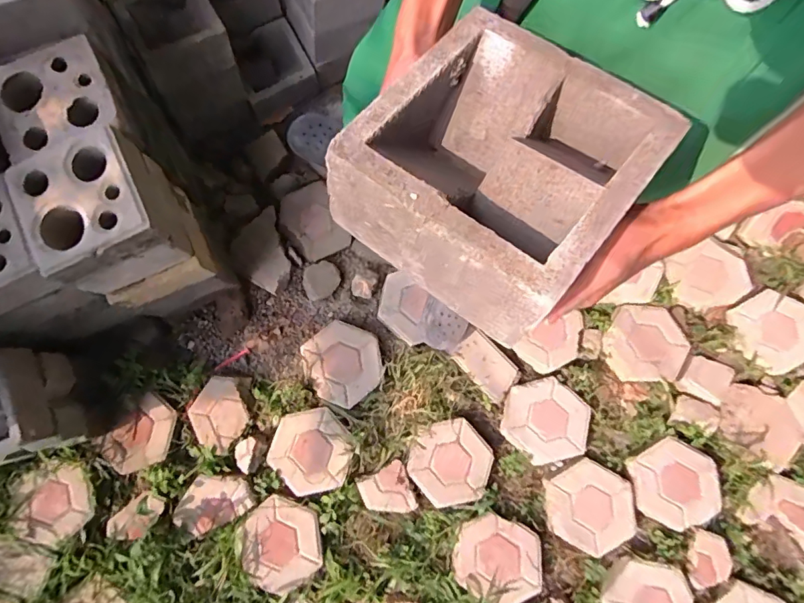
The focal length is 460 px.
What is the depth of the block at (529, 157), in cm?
38.0
